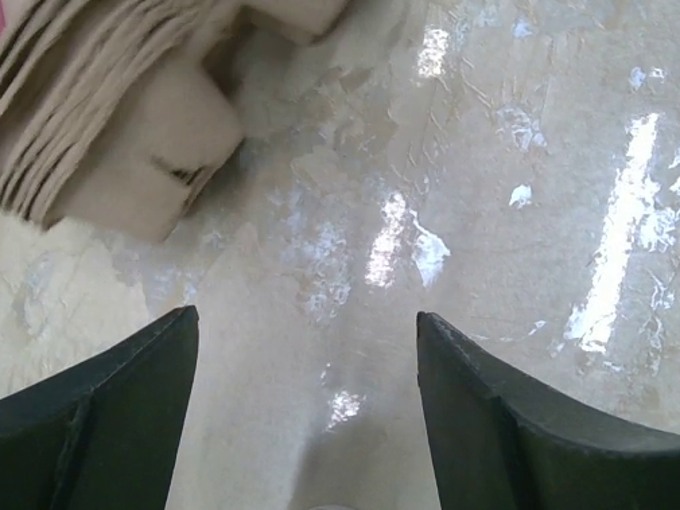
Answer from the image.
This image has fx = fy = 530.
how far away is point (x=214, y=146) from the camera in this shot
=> Approximately 20.1 centimetres
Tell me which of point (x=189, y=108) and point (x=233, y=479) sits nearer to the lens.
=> Point (x=189, y=108)
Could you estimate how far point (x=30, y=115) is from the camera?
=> Approximately 17.5 centimetres
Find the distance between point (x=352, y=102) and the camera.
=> Approximately 25.2 centimetres
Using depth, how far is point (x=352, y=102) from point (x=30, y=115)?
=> Approximately 13.8 centimetres
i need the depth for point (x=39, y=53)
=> Approximately 16.7 centimetres
